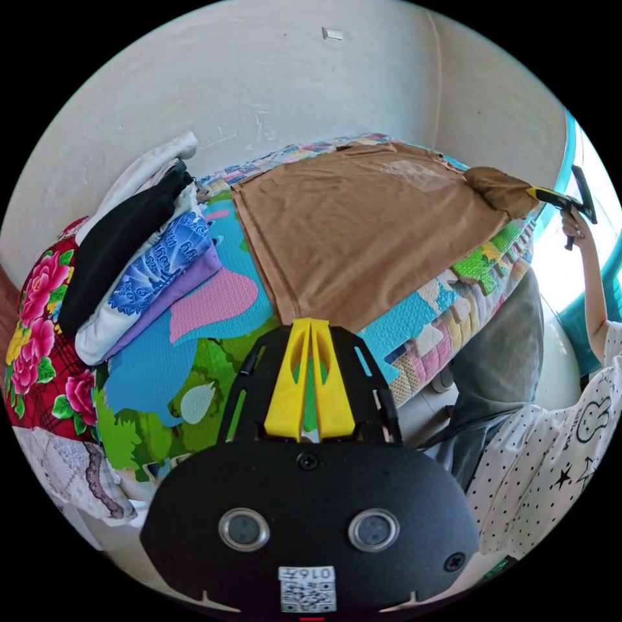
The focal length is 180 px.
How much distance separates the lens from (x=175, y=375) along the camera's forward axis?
21.0 cm

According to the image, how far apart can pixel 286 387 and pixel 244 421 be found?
0.023m

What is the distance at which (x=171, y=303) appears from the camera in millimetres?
266

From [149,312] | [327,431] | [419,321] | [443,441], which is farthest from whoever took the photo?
[443,441]

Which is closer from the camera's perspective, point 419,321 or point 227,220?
point 419,321

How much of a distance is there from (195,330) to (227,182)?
2.043 feet

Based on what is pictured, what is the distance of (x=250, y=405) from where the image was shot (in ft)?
0.218

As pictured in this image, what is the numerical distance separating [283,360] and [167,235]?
0.258 meters

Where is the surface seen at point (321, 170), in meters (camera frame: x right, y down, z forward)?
(0.024, -0.425, 0.430)

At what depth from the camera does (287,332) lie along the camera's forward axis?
0.349ft

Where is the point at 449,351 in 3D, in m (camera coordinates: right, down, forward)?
(0.206, 0.053, 0.227)

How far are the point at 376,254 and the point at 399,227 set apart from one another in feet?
0.278

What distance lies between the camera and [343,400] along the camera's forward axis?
0.070 metres

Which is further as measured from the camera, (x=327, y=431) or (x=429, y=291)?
(x=429, y=291)

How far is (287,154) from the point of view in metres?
0.612

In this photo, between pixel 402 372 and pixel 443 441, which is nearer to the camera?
pixel 402 372

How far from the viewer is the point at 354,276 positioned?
0.238 meters

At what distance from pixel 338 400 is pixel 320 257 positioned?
9.03 inches

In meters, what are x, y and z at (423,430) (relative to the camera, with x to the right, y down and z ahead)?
(0.461, 0.475, 0.587)

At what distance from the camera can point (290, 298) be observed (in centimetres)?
23.8

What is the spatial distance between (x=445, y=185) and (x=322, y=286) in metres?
0.461

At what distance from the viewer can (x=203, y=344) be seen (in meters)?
0.228

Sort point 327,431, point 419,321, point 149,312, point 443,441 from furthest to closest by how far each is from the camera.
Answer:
1. point 443,441
2. point 149,312
3. point 419,321
4. point 327,431
